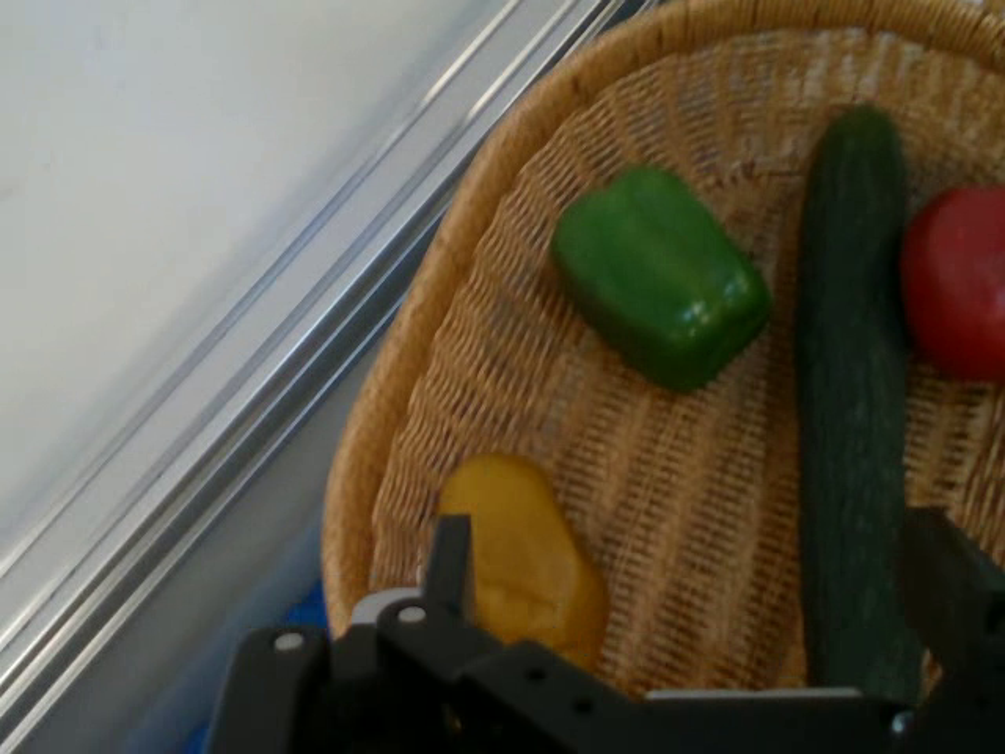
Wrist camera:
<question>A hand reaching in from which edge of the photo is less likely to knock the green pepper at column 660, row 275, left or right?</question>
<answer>Left.</answer>
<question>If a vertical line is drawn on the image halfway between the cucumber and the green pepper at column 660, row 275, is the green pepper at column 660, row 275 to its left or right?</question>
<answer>Left.</answer>
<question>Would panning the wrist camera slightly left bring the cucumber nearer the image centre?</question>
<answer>No.</answer>
